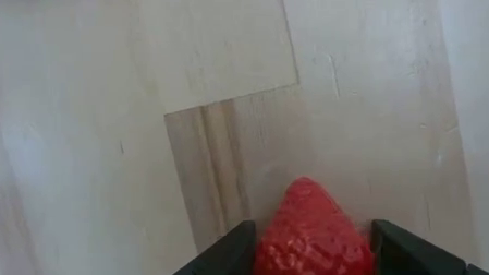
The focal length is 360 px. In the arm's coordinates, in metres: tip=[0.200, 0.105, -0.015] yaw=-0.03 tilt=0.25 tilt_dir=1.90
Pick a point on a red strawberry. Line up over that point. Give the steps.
Red strawberry: pixel (312, 242)
Spot straight below the gripper: (314, 232)
Offset right in the image ≈ -0.001 m
Offset up in the image ≈ 0.004 m
Image right, in the arm's axes = (cos(yaw), sin(yaw)) = (cos(-0.03), sin(-0.03)) = (1.000, -0.030)
Image up, in the arm's axes = (-sin(yaw), cos(yaw)) = (0.030, 1.000)
Move = offset right × image right + offset up × image up = -0.001 × (1.000, -0.030) + 0.004 × (0.030, 1.000) = (-0.001, 0.004) m
Goal = tip + move = (0.200, 0.105) + (-0.001, 0.004) = (0.199, 0.109) m
Distance to move = √((-0.001)² + 0.004²) = 0.004 m
Lined up already (within 0.02 m)? 0.004 < 0.02, so yes
